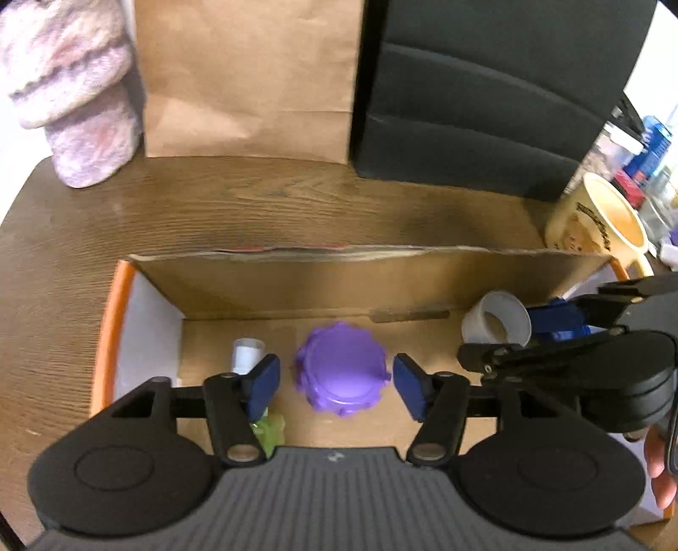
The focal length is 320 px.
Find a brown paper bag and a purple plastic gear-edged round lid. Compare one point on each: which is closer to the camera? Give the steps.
Brown paper bag: pixel (241, 77), depth: about 21.8 cm
Purple plastic gear-edged round lid: pixel (342, 375), depth: about 16.5 cm
Compare the depths: 16.5 < 21.8
Answer: purple plastic gear-edged round lid
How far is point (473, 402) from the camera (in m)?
0.091
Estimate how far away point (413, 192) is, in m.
0.280
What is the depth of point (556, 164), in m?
0.262
